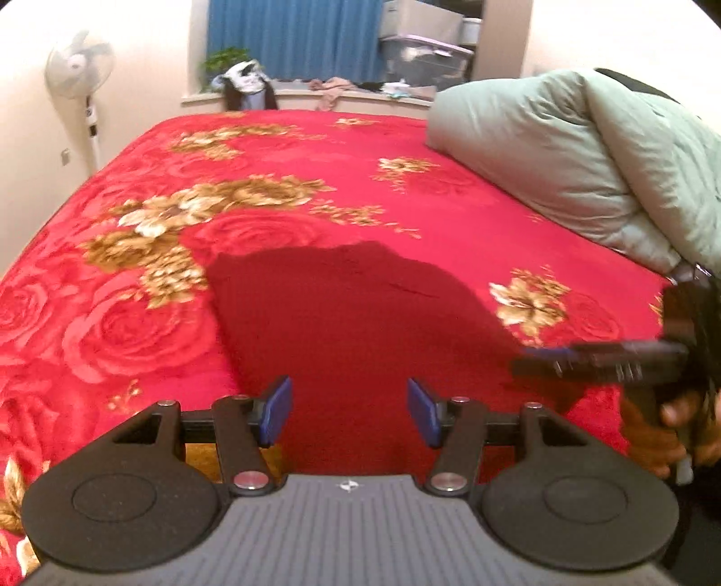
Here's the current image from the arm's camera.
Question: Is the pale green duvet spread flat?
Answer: No, it is bunched up in a puffy heap.

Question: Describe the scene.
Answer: A gripper faces a bed with a red floral cover, where a plain dark red cloth lies in the middle and a pale green duvet is heaped on the right. A second gripper, with a hand near it, reaches in from the right. Behind the bed are a standing fan, a blue curtain and a ledge holding a plant, cloths and storage boxes.

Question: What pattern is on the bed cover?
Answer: It has large roses with gold-coloured flowers and leaves.

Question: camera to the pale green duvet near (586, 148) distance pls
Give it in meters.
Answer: The pale green duvet near (586, 148) appears at a camera distance of 0.668 m.

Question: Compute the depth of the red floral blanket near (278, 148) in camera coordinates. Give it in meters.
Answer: The camera is separated from the red floral blanket near (278, 148) by 0.958 m.

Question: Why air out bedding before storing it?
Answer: Airing it out lets moisture escape, which helps prevent musty smells and mould.

